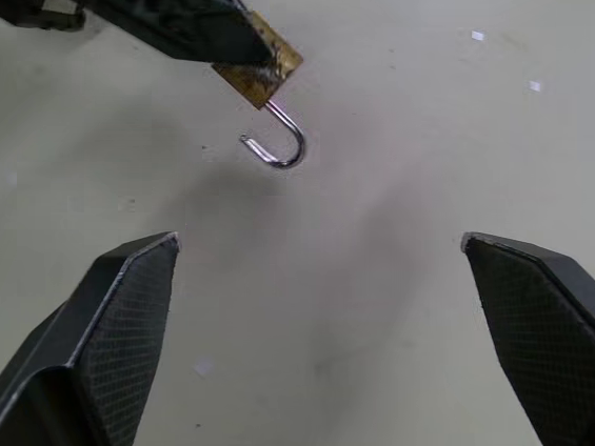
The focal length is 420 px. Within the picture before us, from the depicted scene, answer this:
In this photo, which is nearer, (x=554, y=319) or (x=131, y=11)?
(x=554, y=319)

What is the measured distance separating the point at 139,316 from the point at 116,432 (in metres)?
0.019

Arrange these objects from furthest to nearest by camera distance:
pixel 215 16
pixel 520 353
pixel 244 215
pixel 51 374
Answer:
1. pixel 244 215
2. pixel 215 16
3. pixel 520 353
4. pixel 51 374

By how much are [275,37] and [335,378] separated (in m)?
0.101

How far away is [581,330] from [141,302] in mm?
73

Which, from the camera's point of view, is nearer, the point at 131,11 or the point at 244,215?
the point at 131,11

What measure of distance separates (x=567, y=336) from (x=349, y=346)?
0.214ft

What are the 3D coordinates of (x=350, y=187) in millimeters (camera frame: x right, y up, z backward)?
(19, 13, -149)

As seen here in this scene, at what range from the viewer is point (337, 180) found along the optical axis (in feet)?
0.489

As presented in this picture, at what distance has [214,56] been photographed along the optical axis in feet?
0.367

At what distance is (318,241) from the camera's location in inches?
5.53

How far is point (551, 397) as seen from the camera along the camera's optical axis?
0.071 m

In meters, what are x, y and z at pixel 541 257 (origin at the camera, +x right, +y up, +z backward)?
(0.044, -0.006, -0.077)

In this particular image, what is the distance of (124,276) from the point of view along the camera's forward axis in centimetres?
7.2

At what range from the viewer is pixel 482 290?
9.6 cm

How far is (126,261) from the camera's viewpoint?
7.4 centimetres

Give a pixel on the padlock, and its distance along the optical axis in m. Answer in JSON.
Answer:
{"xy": [258, 69], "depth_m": 0.122}

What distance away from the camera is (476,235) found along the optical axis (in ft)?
0.335
